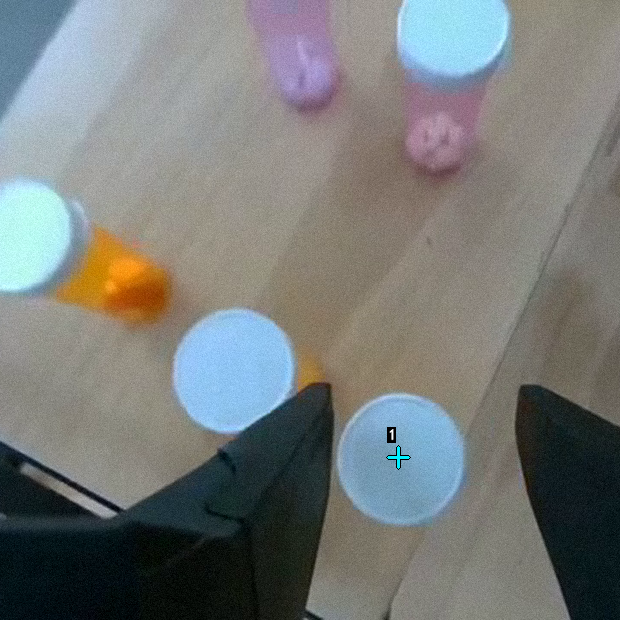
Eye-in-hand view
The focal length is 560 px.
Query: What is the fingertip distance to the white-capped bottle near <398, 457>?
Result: about 13 millimetres
